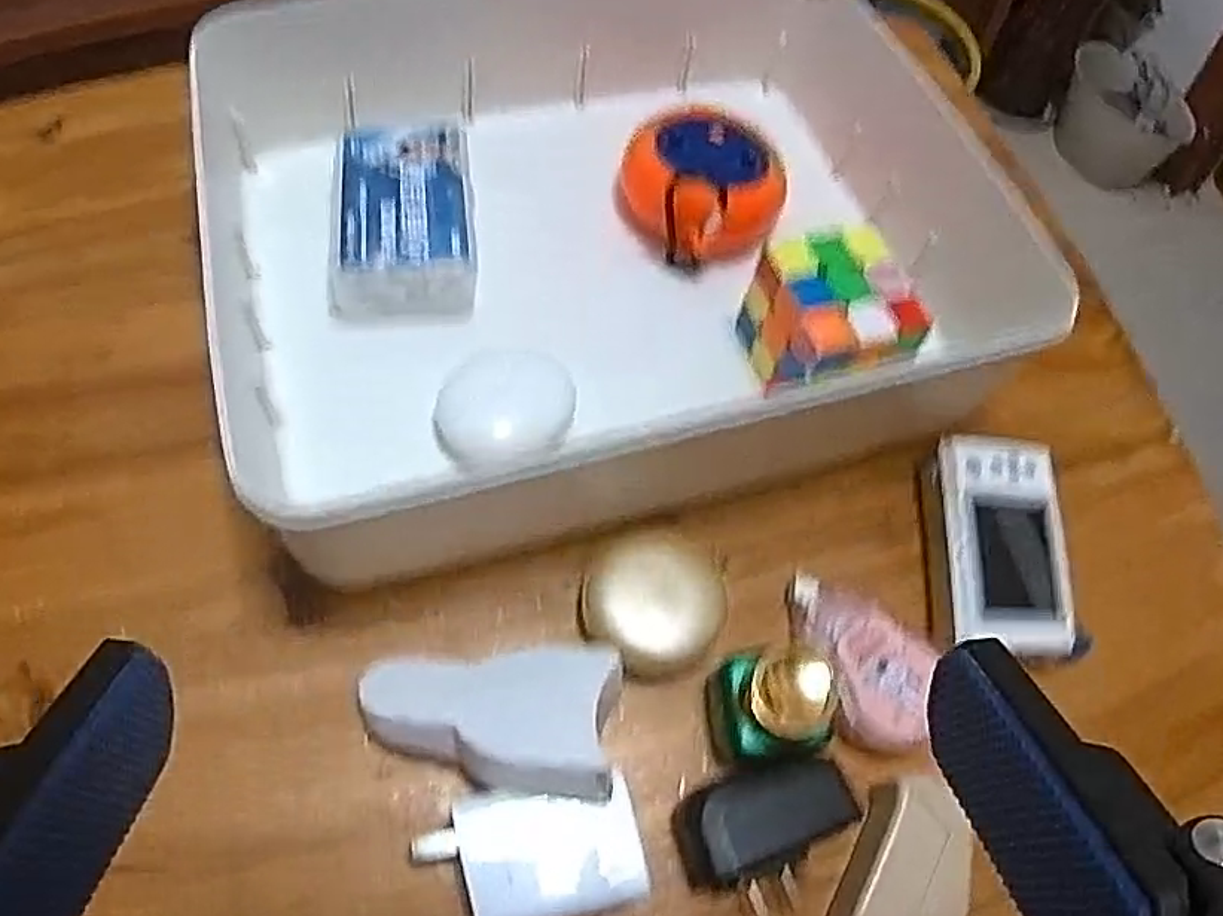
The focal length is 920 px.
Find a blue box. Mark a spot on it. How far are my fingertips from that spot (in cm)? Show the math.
Where the fingertips would meet: pixel (540, 627), depth ≈ 13.1 cm
Blue box: pixel (402, 217), depth ≈ 36.3 cm
Forward = object depth − fingertip depth = 36.3 − 13.1 = 23.2 cm
Right of the fingertips ≈ -5.6 cm
Down from the fingertips ≈ -10.4 cm
Distance = √(forward² + right² + down²) = √(23.2² + (-5.6)² + (-10.4)²) = 26.0 cm
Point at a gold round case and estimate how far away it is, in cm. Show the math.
Pixel: (655, 604)
Edges: (597, 555), (714, 650)
Size in pixels = √((714 − 597)² + (650 − 555)²) = 151 px
Actual size ≈ 5.3 cm
Depth = focal length × actual size / size in pixels = 920 × 5.3 / 151 = 32.3 cm
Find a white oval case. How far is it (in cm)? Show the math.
Pixel: (506, 403)
Edges: (433, 429), (576, 391)
Size in pixels = √((576 − 433)² + (429 − 391)²) = 148 px
Actual size ≈ 5.5 cm
Depth = focal length × actual size / size in pixels = 920 × 5.5 / 148 = 34.2 cm
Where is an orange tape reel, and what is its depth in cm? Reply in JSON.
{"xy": [700, 180], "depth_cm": 38.2}
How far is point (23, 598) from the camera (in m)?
0.300
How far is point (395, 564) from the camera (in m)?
0.297
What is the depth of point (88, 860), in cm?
8.0
